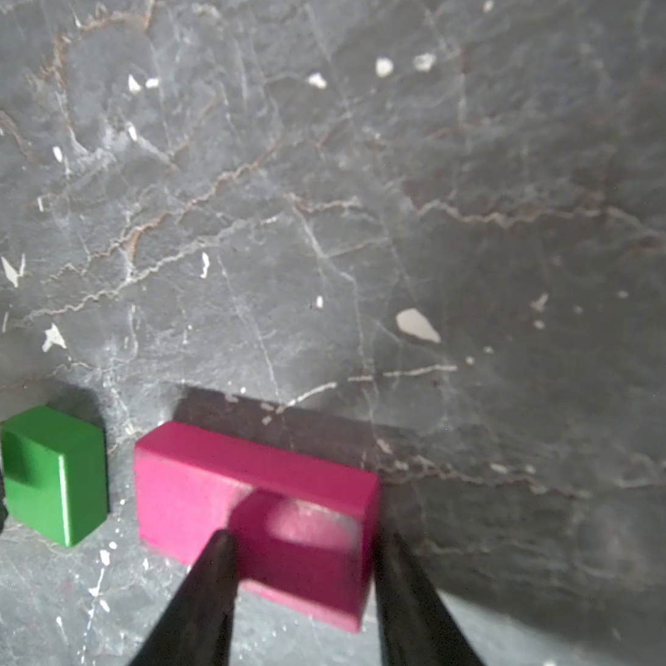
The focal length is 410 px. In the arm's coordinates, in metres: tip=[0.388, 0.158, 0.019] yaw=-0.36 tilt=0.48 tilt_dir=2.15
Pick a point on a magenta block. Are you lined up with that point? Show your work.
Magenta block: pixel (253, 492)
Where the gripper would land: (315, 548)
Gap right in the picture: about -0.012 m
Gap up in the picture: about 0.014 m
Picture right, in the arm's axes = (cos(yaw), sin(yaw)) = (cos(-0.36), sin(-0.36)) = (0.936, -0.352)
Picture up, in the arm's axes = (-sin(yaw), cos(yaw)) = (0.352, 0.936)
Move = gap right * picture right + gap up * picture up = -0.012 * (0.936, -0.352) + 0.014 * (0.352, 0.936) = (-0.006, 0.017) m
New position = tip + move = (0.388, 0.158) + (-0.006, 0.017) = (0.382, 0.175) m
Distance to move = sqrt((-0.006)^2 + 0.017^2) = 0.018 m
Lined up (within 0.02 m)? 0.018 < 0.02, so yes
